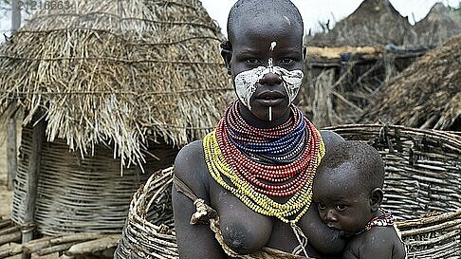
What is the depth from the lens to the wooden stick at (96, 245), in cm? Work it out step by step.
Edges: (66, 254), (121, 238)
Real size across the line of sight ≈ 40.5 cm
Apparent size = √((121 − 66)² + (254 − 238)²) = 57 px
Focal length ≈ 640 px
Distance from the camera = focal length × real size ÷ apparent size = 640 × 40.5 ÷ 57 = 454.7 cm
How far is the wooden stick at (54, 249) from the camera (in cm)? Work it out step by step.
Edges: (35, 253), (72, 244)
Real size across the line of sight ≈ 27.9 cm
Apparent size = √((72 − 35)² + (253 − 244)²) = 38 px
Distance from the camera = focal length × real size ÷ apparent size = 640 × 27.9 ÷ 38 = 469.9 cm
